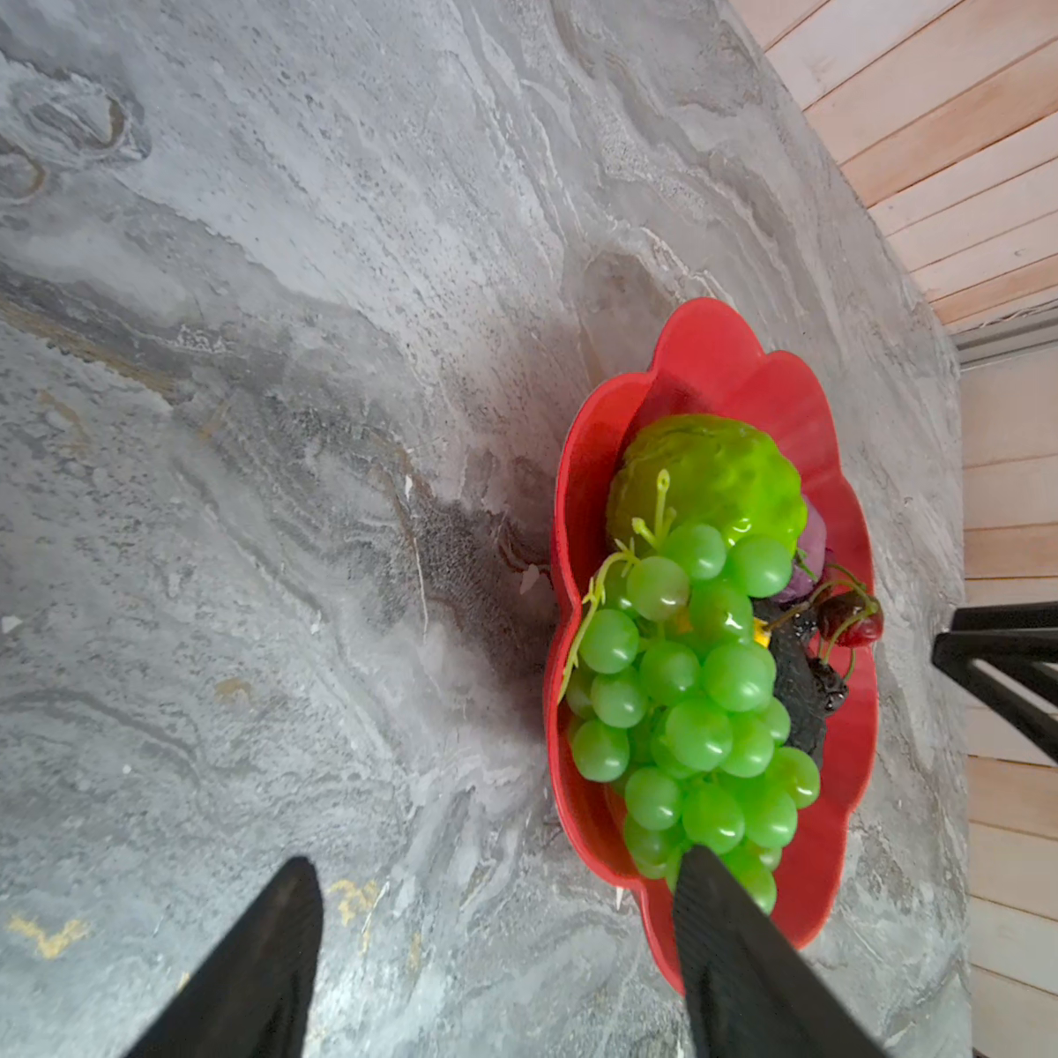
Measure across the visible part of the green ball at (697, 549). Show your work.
Real span ≈ 1.9 cm
Edge pixels: (674, 528), (721, 571)
Span in the image = √((721 − 674)² + (571 − 528)²) = 64 px
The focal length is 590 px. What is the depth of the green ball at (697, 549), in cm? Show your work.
Distance = focal length × real span ÷ span in the image = 590 × 1.9 ÷ 64 = 17.5 cm
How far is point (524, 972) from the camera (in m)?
0.221
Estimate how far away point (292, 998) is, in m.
0.080
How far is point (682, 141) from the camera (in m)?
0.329
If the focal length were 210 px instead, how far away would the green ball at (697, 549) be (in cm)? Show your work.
Distance = focal length × real span ÷ span in the image = 210 × 1.9 ÷ 64 = 6.2 cm
